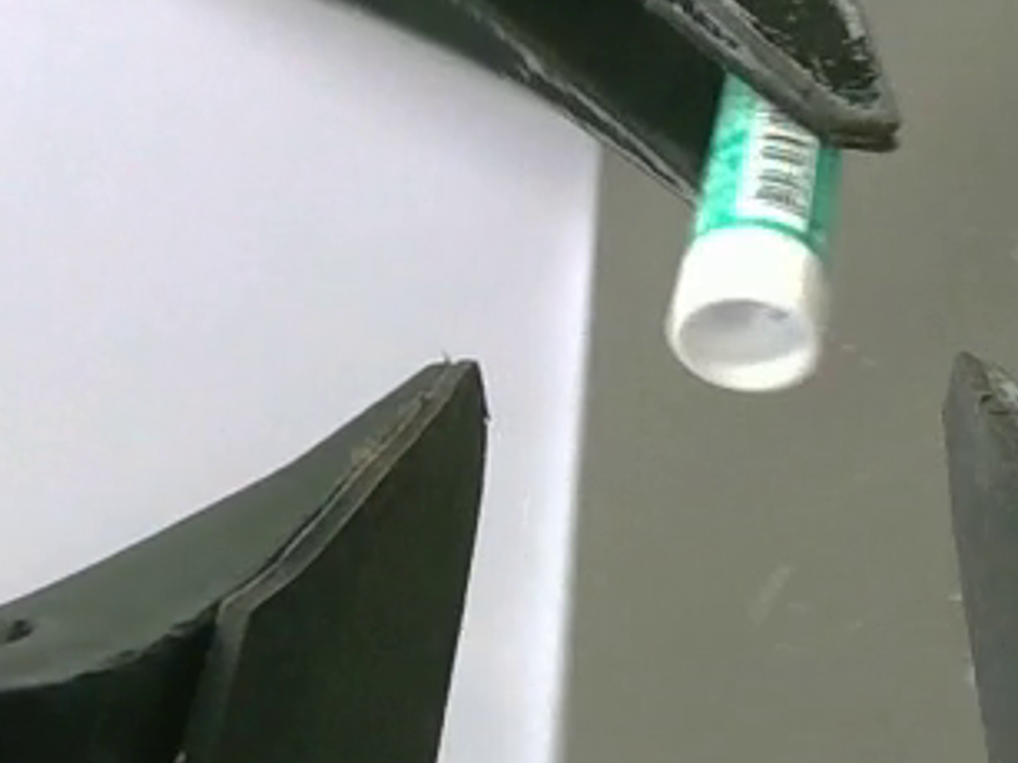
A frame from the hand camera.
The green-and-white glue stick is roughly 0.7in across.
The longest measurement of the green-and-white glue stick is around 1.5in.
